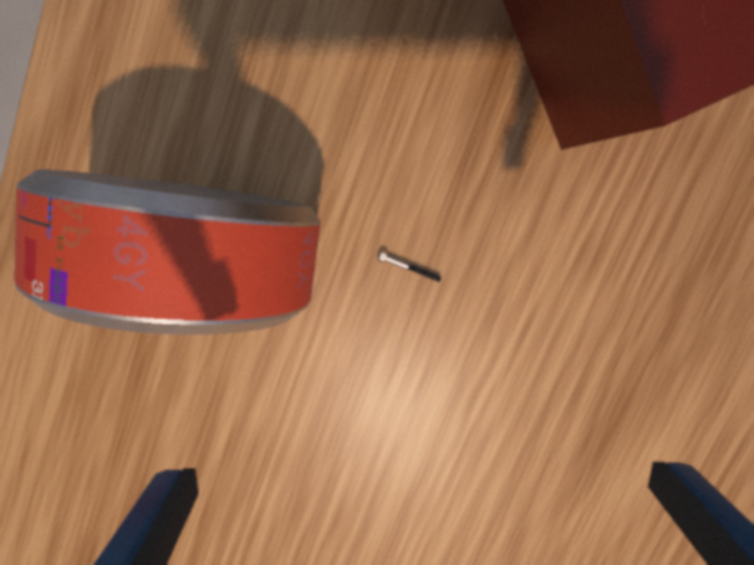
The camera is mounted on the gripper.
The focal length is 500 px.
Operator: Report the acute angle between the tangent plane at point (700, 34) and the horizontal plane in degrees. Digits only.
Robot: 0
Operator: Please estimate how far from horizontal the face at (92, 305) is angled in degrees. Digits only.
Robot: 7
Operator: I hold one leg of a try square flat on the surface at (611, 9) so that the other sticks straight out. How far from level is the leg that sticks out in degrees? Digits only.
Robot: 0
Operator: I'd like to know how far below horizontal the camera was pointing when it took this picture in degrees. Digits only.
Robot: 80
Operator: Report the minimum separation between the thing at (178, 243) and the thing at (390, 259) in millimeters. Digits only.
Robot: 31
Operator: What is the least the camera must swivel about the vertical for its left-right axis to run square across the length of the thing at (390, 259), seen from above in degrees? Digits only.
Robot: 66
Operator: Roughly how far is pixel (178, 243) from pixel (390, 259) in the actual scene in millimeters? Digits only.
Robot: 96
